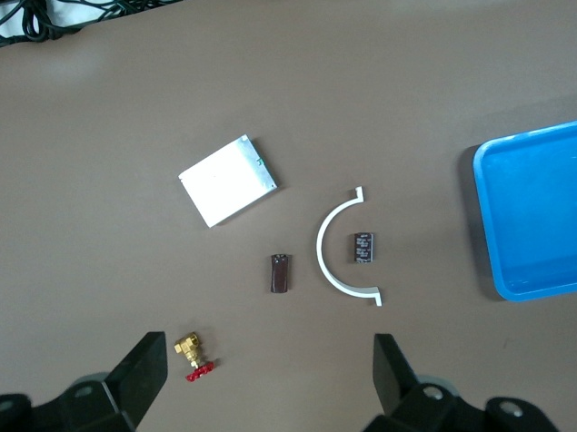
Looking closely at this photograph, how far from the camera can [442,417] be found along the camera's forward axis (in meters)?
0.093

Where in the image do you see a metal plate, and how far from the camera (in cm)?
[227, 180], 56.7 cm

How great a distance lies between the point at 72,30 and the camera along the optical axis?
0.601 meters

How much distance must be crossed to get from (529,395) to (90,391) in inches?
28.71

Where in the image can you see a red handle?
(201, 371)

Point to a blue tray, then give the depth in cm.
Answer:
(488,223), 55.0 cm

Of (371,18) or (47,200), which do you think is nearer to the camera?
(371,18)

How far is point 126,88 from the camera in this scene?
607 millimetres

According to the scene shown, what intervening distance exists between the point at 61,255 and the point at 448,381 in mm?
724

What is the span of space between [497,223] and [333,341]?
1.120 feet

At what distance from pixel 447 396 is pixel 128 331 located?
2.137 ft

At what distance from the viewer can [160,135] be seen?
60.9 centimetres

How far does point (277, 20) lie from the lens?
58.3cm

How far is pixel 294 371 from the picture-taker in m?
0.621

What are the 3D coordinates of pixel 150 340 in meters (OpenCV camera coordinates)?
(-0.055, 0.050, 0.140)

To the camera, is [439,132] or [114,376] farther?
[439,132]

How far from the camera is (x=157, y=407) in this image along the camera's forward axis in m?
0.643

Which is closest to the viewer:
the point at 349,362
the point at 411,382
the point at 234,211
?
the point at 411,382

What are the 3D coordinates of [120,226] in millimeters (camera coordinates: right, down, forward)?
(-298, 19, 624)

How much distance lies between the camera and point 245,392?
62.9 centimetres
